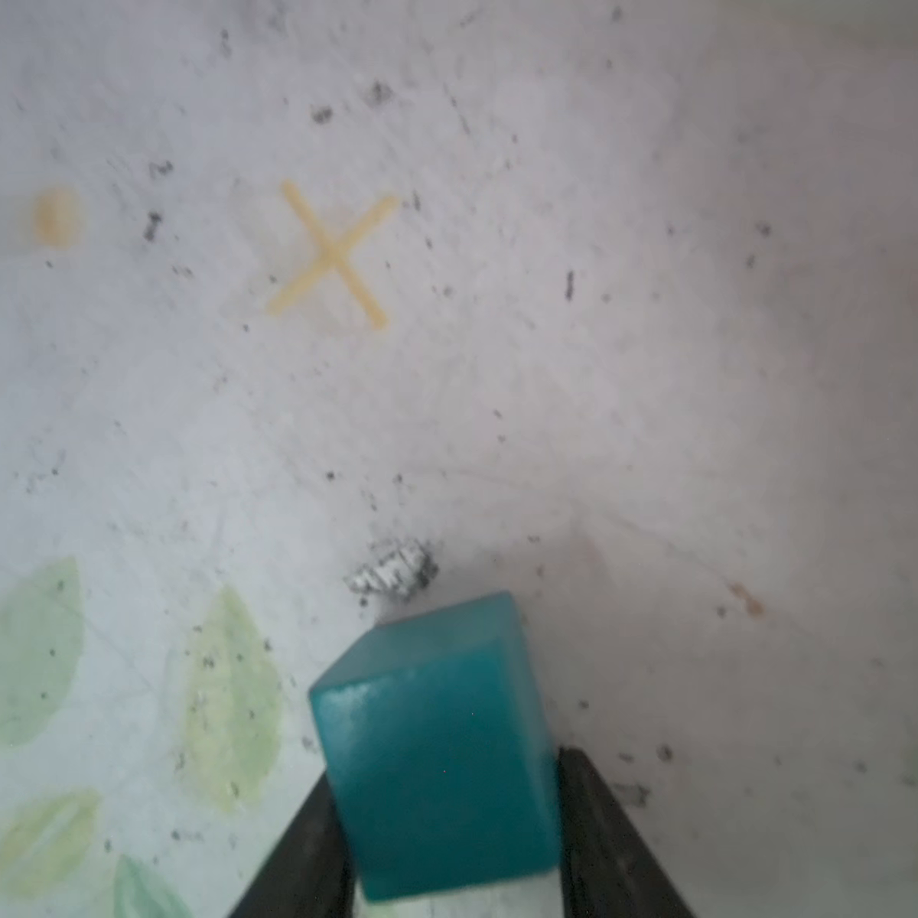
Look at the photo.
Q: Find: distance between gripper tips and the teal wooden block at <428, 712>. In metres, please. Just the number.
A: 0.031
